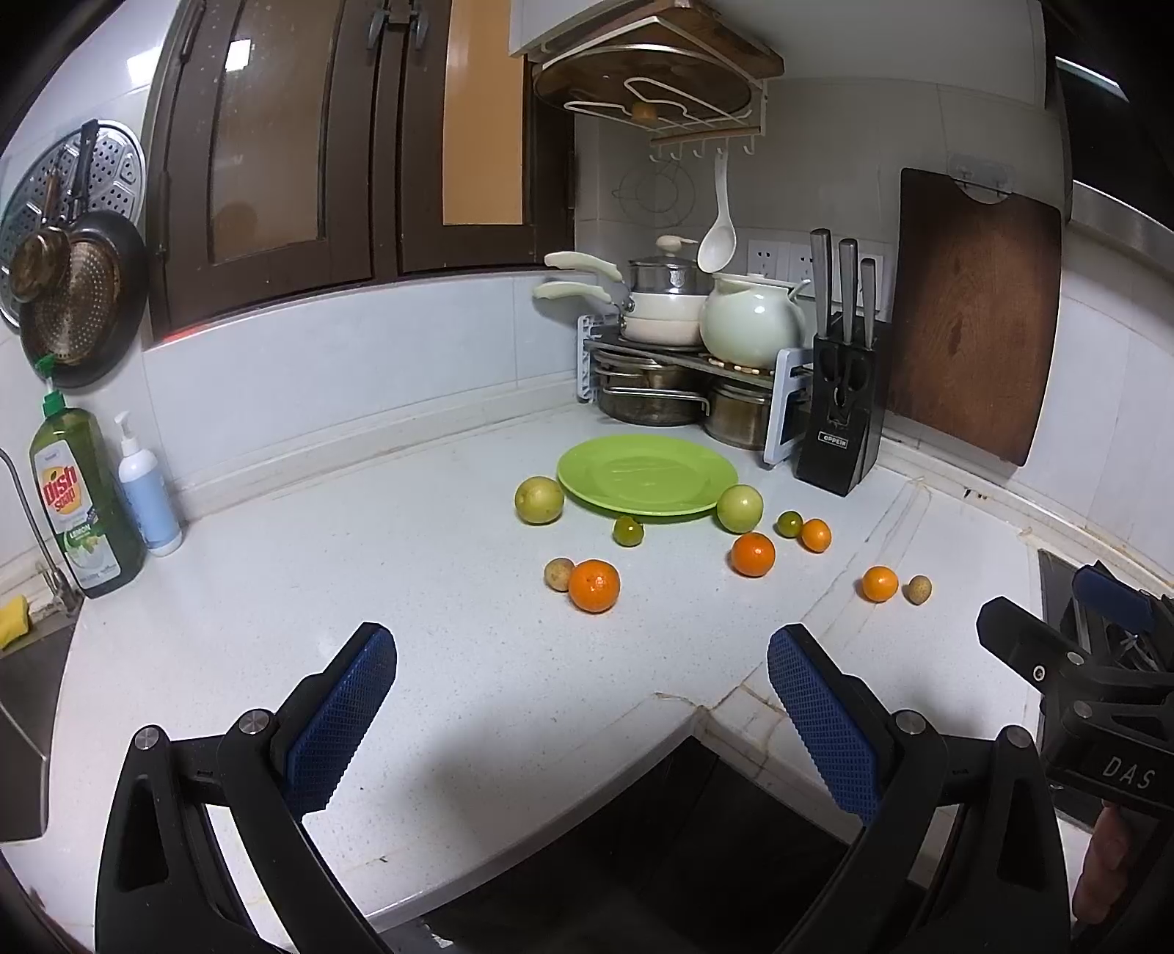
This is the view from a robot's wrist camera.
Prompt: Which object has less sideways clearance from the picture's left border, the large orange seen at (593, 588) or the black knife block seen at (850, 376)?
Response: the large orange

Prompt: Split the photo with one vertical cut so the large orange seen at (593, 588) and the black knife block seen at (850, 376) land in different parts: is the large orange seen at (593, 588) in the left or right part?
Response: left

